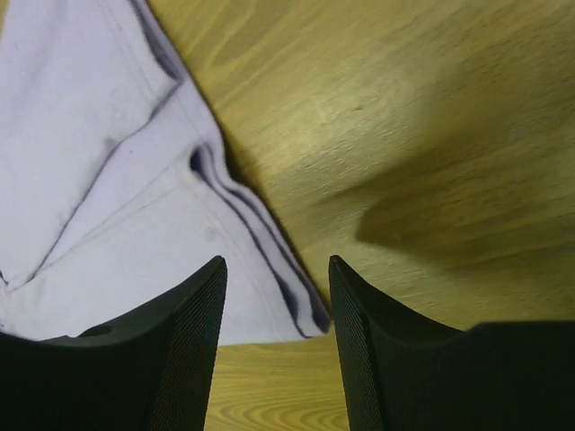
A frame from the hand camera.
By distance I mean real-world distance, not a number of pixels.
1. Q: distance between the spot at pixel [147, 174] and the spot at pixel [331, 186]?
The distance is about 12.3 cm.
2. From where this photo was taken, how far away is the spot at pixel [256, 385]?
Approximately 24.9 cm.
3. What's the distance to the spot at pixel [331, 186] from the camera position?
I'd estimate 15.4 cm.
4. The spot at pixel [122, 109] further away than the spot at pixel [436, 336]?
Yes
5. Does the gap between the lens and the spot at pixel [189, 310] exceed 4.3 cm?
Yes
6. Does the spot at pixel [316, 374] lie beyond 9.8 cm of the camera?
Yes
